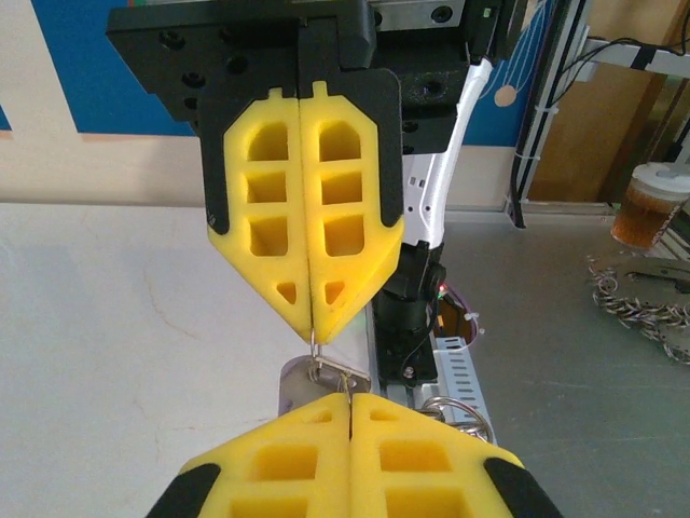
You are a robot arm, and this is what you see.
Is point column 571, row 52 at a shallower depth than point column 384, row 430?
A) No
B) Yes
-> A
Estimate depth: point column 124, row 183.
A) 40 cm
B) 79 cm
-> B
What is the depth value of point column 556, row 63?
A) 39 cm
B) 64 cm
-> B
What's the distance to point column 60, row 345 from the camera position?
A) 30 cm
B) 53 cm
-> B
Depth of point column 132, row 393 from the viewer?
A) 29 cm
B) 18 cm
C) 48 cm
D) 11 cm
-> C
